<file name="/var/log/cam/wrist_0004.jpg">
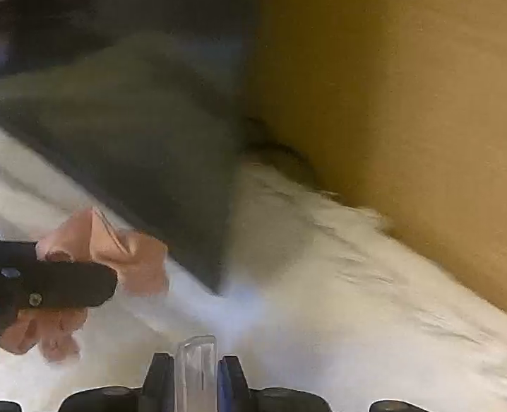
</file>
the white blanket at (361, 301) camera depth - 394 millimeters.
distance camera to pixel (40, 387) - 363 millimeters.
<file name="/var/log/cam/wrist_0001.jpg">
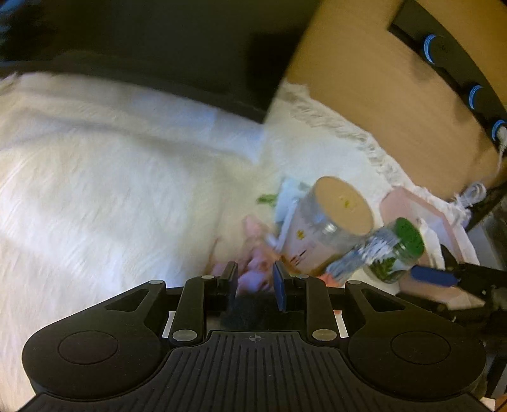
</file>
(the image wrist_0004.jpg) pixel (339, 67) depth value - 383 millimeters.
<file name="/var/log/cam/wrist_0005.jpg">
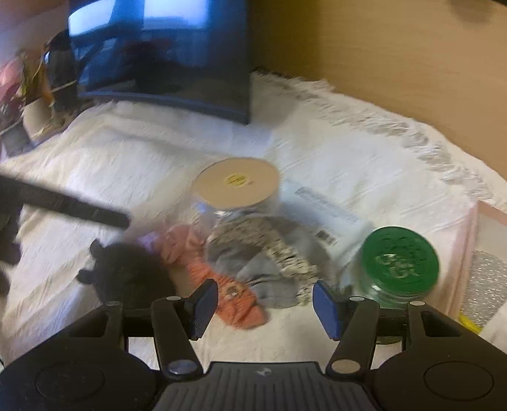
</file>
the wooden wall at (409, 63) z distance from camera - 280 millimeters.
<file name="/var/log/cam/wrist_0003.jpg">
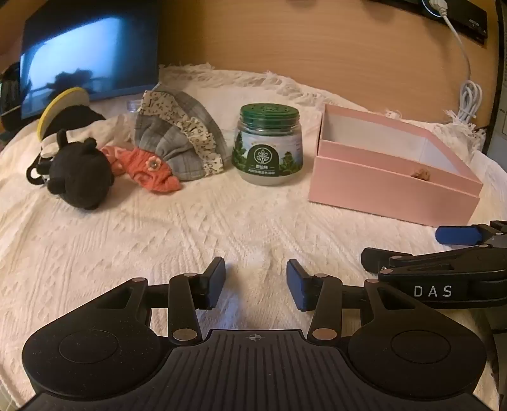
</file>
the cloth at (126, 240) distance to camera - 189 millimeters.
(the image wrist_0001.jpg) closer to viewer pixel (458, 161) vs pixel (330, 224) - Pixel (330, 224).
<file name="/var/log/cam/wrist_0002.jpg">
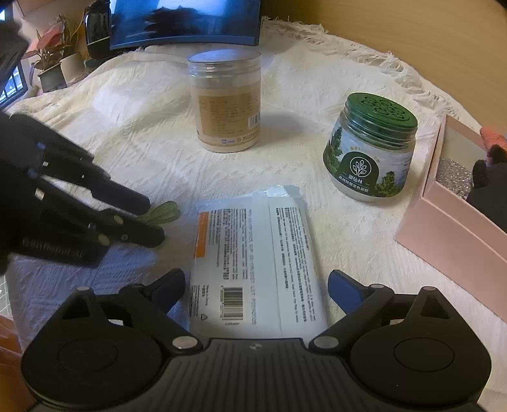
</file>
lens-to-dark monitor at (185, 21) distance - 385 millimeters.
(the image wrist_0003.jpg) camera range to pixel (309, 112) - 384 millimeters.
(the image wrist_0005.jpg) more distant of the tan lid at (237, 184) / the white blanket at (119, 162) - The white blanket.
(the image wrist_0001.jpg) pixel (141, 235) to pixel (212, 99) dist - 179 millimeters.
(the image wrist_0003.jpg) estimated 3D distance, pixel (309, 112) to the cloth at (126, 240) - 349 millimeters.
